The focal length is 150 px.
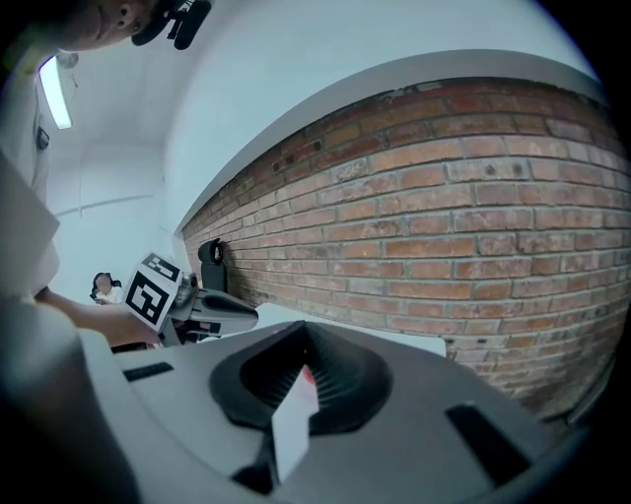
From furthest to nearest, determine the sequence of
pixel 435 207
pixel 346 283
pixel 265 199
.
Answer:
1. pixel 265 199
2. pixel 346 283
3. pixel 435 207

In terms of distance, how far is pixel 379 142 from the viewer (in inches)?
12.52

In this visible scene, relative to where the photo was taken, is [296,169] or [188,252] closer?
[296,169]

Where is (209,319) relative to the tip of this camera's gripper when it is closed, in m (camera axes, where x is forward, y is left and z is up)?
(0.067, 0.139, -0.044)

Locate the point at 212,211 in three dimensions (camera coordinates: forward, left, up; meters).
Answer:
(0.925, 0.717, 0.280)

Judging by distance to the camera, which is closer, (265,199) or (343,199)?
(343,199)

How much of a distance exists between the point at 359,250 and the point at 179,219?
1.562 metres

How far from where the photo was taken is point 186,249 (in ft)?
5.711

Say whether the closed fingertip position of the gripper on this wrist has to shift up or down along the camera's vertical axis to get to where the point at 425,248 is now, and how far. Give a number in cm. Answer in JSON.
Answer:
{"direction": "up", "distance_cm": 5.8}

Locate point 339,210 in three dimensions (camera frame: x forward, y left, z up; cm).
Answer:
(43.0, -7.7, 12.0)

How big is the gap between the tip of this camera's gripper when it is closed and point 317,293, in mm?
460

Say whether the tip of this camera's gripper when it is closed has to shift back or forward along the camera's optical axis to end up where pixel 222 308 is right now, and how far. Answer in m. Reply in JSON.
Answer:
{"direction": "forward", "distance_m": 0.130}

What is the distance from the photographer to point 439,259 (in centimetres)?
30.6

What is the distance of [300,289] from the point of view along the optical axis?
601 millimetres

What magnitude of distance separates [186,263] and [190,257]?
0.312 m

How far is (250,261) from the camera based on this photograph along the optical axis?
763mm

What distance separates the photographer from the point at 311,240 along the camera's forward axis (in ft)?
1.682

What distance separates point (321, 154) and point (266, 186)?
0.273m

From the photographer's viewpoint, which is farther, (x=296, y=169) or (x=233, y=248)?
(x=233, y=248)

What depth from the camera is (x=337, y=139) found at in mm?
373

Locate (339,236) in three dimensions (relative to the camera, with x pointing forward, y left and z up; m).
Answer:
(0.450, -0.080, 0.042)

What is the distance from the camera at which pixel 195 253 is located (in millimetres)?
1450

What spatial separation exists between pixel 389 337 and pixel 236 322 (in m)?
0.440

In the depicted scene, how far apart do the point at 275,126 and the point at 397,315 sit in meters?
0.655

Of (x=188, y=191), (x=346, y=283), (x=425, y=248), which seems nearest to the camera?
(x=425, y=248)

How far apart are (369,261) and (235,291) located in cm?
96.2

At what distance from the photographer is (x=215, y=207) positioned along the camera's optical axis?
2.897 ft
